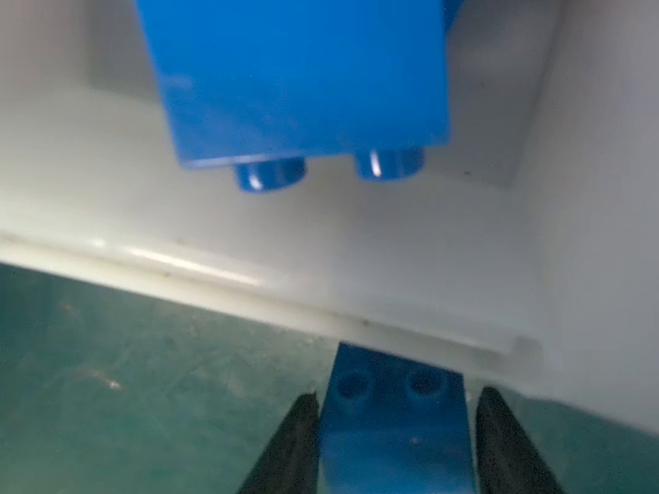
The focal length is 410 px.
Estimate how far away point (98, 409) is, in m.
0.133
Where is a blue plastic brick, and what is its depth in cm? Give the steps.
Position in the image: (396, 448)
Opposite edges: (320, 424), (467, 420)
Apparent size = √((467 - 320)² + (424 - 420)²) = 147 px
Actual size ≈ 3.0 cm
Distance from the camera = focal length × actual size / apparent size = 410 × 3.0 / 147 = 8.4 cm
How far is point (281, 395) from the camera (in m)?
0.126
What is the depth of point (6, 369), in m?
0.130
